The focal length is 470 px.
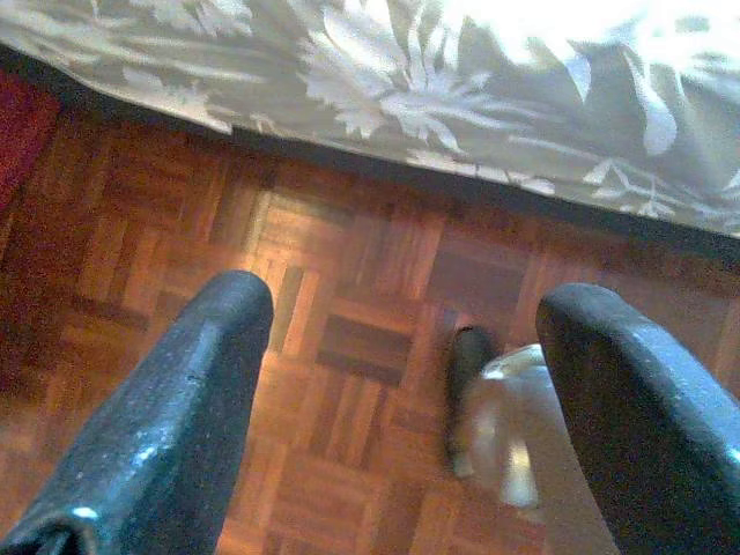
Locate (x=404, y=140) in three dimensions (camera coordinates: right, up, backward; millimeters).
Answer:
(30, 123, -424)

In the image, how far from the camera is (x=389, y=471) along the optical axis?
2.141 feet

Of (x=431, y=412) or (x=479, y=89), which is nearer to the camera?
(x=479, y=89)

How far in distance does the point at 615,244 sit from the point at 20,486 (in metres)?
0.925

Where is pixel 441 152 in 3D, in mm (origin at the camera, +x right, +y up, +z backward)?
(65, 115, -434)

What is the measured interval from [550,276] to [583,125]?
33.9 centimetres

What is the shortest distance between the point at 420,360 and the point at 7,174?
64.9cm

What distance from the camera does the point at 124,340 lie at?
0.683m

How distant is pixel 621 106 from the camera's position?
29.9 centimetres

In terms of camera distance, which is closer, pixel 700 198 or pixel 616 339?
pixel 616 339

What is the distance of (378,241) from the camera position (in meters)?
0.657

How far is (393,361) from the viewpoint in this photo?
0.651 m

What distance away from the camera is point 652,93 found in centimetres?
28.4

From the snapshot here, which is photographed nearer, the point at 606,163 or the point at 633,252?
the point at 606,163

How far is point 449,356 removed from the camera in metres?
0.643

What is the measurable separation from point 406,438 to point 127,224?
512mm

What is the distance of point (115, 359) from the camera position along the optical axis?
2.241 ft

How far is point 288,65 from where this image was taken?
1.159 ft

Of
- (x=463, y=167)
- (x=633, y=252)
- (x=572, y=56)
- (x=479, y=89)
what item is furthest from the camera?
(x=633, y=252)

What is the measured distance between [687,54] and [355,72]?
0.678 ft

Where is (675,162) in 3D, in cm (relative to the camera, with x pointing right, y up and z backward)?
(23.0, 8.5, -34.9)

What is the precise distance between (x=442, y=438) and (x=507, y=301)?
8.31 inches

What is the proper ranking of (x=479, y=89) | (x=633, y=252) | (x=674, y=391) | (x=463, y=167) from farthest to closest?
(x=633, y=252) > (x=463, y=167) > (x=479, y=89) > (x=674, y=391)
